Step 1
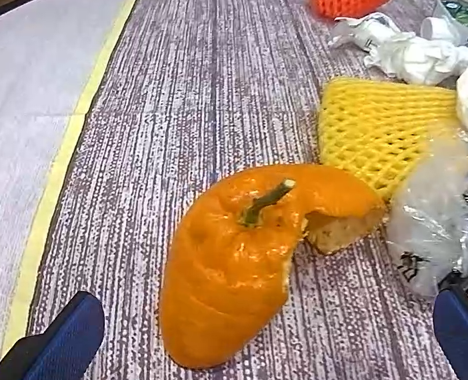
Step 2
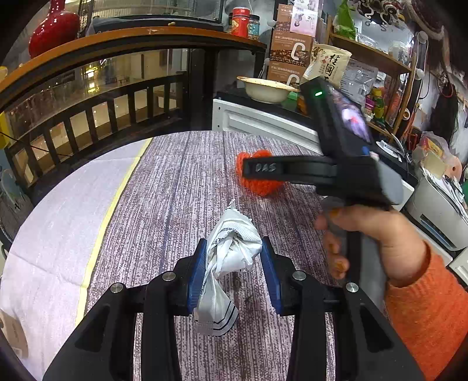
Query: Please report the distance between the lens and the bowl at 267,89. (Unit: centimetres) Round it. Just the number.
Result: 49
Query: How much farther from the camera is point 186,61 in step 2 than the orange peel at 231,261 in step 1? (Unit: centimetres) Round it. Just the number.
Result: 84
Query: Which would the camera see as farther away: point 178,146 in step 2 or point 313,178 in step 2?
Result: point 178,146 in step 2
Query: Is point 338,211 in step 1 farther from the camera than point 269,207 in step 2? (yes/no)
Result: No
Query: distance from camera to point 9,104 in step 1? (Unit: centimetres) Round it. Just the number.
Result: 27
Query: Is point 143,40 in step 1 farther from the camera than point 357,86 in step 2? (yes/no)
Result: No
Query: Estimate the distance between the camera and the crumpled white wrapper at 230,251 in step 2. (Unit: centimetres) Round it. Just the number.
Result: 11
